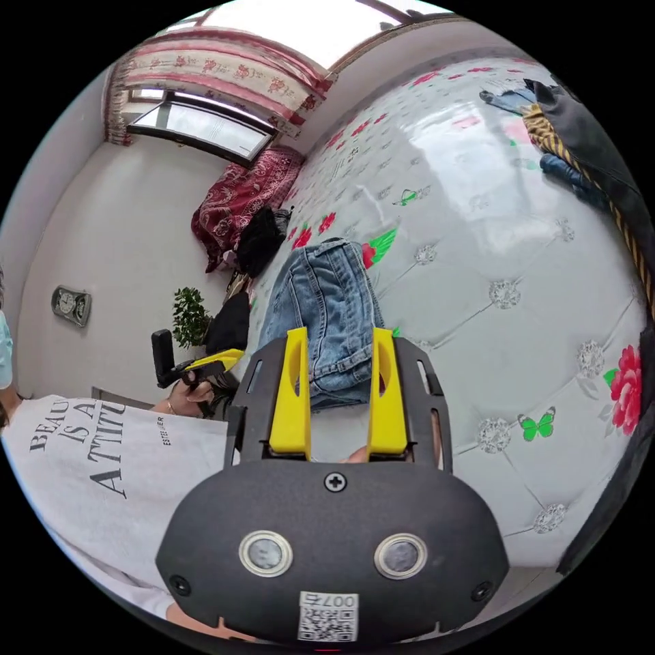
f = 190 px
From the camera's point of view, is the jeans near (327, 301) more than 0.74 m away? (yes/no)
no
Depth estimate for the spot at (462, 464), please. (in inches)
5.6
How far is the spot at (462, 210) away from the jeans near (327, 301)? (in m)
0.261
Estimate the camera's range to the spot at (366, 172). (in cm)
45.5
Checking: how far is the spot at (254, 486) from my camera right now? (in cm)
4.2
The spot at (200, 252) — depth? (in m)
1.508
